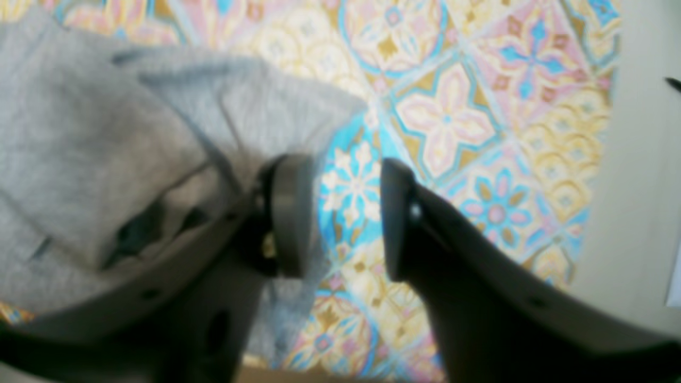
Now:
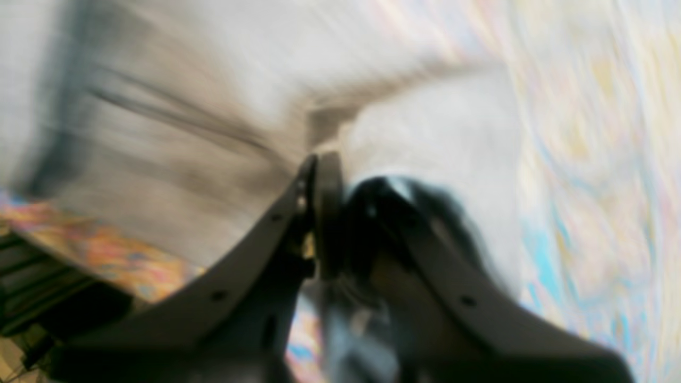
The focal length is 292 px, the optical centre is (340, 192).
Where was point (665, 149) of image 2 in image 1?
[473, 27]
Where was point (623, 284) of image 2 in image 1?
[485, 162]
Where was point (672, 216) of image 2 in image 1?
[503, 87]
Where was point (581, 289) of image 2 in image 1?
[448, 179]
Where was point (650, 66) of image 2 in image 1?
out of view
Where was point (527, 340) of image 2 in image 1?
on the gripper
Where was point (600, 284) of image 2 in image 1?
[464, 169]
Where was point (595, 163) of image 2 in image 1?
[414, 57]
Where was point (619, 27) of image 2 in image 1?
out of view
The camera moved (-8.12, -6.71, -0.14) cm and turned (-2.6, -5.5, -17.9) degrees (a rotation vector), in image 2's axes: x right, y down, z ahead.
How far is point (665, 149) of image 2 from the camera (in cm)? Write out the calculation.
In image 1: (473, 27)
Lens distortion: too large to triangulate
Estimated depth ≈ 21.5 cm
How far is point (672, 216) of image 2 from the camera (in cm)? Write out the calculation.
In image 1: (503, 87)
Lens distortion: too large to triangulate
Estimated depth ≈ 22.3 cm
